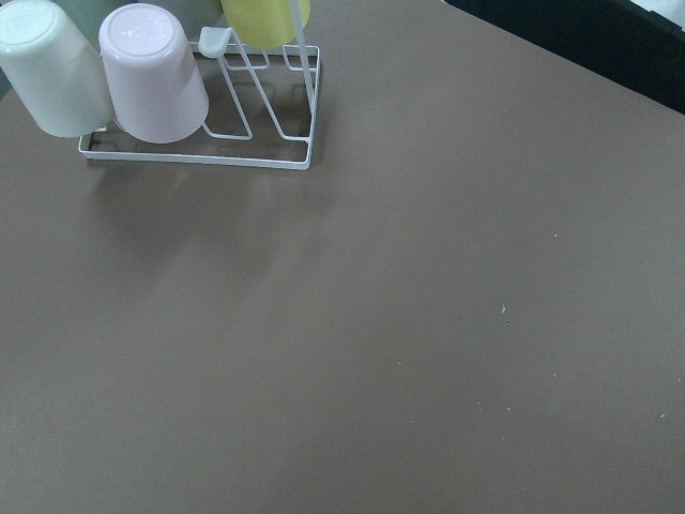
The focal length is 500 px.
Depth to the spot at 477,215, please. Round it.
About 47 cm.

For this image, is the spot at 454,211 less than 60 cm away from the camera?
Yep.

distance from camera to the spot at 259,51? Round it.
About 51 cm.

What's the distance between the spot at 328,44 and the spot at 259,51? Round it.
About 7 cm.

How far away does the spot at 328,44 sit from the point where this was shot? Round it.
About 52 cm.

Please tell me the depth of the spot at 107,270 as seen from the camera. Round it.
About 47 cm.

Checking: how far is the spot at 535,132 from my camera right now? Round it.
About 49 cm.

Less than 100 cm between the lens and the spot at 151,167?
Yep.

